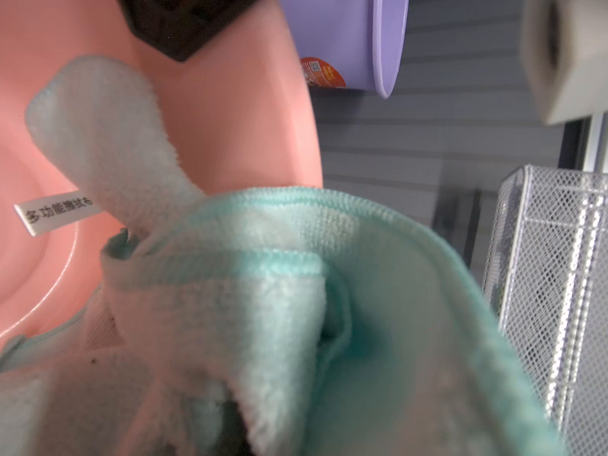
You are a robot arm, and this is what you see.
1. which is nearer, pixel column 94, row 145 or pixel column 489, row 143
pixel column 94, row 145
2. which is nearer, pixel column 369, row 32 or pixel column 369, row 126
pixel column 369, row 32
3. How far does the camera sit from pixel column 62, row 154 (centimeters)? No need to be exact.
about 8 cm
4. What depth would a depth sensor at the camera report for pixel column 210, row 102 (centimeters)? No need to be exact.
about 8 cm
